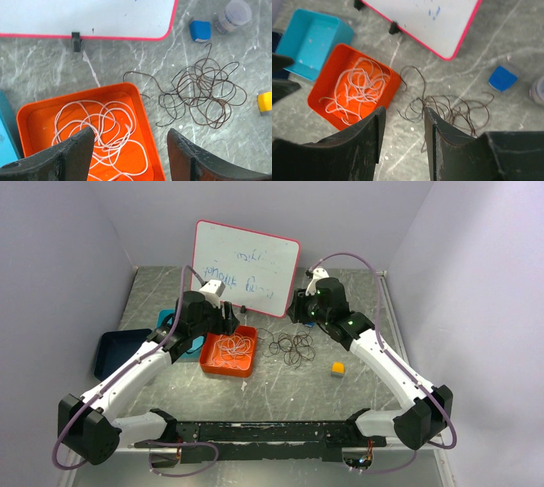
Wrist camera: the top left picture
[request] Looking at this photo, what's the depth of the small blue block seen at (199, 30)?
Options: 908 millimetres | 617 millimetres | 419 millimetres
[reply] 419 millimetres
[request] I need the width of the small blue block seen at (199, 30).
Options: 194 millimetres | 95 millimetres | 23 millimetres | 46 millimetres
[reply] 46 millimetres
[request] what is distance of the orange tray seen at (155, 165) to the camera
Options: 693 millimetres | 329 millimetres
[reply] 329 millimetres
